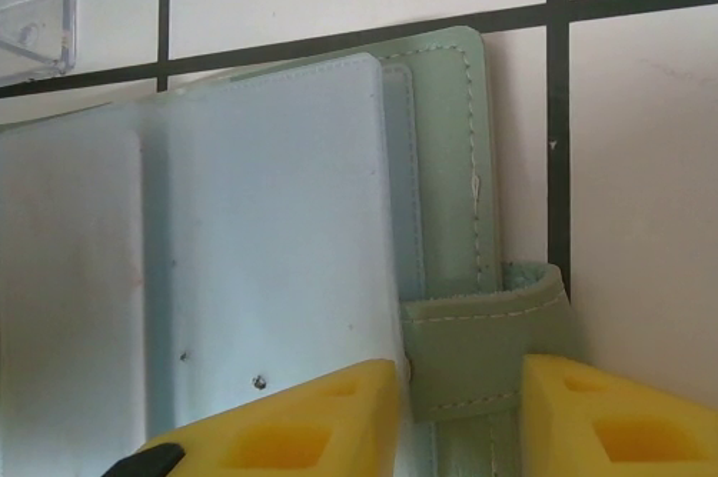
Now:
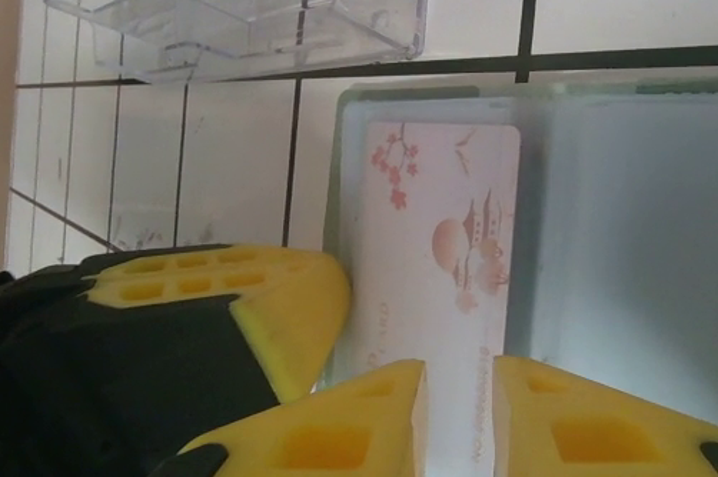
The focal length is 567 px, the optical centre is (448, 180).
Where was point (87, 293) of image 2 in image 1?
out of view
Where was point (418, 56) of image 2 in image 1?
[70, 69]
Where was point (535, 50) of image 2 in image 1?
[171, 55]
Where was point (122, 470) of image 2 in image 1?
out of view
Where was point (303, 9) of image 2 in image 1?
out of view
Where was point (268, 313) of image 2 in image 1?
out of view
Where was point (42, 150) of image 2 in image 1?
out of view
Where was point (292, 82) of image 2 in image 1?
out of view
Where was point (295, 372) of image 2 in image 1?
out of view
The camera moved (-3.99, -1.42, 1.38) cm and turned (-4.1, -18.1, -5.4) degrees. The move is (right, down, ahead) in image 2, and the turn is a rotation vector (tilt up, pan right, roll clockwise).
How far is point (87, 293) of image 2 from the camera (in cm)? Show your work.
Match in image 1: out of view, so can't triangulate
Estimated depth ≈ 13.9 cm
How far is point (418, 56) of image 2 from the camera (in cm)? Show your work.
Match in image 1: (70, 69)
Lens distortion: small
Without the rotation = (70, 69) rotated by (4.1, 18.1, 5.4) degrees = (297, 21)
Disparity in x = 297 − 418 = -121 px
Pixels from centre = 297 − 448 = -151 px
Depth = (focal length × move right − pixels from centre × move ahead) ÷ disparity = (567 × (-3.99) − (-151) × 1.38) ÷ (-121) = (-2262.33 − (-208.38)) ÷ (-121) = -2053.95 ÷ (-121) = 17.0 cm
